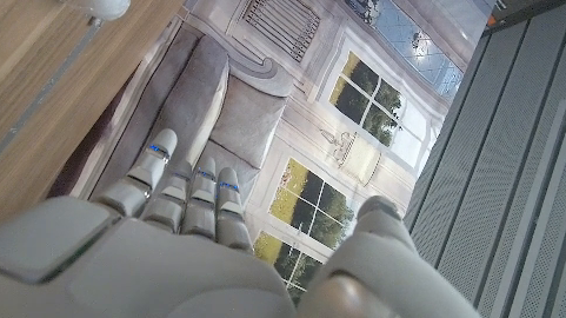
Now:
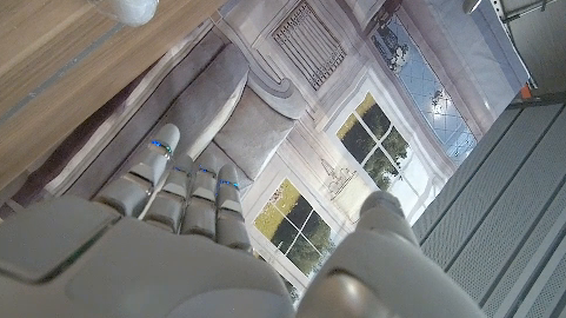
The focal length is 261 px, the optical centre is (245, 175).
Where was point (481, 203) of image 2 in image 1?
[475, 135]
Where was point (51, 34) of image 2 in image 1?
[21, 51]
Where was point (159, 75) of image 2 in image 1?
[139, 87]
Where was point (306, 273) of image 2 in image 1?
[332, 247]
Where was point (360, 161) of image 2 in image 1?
[358, 122]
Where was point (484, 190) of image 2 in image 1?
[474, 122]
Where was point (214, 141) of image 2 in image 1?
[211, 139]
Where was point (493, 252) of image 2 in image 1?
[499, 178]
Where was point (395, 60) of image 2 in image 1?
[369, 13]
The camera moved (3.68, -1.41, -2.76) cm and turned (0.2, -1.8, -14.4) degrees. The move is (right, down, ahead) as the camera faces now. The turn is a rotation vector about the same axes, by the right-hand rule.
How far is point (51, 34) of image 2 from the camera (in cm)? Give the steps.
Match in image 1: (21, 51)
Lens distortion: small, but non-square pixels can throw off triangulation
Depth by eye ≈ 26.3 cm
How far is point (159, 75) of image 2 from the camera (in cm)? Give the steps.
Match in image 1: (139, 87)
Lens distortion: small, but non-square pixels can throw off triangulation
Depth by eye ≈ 62.0 cm
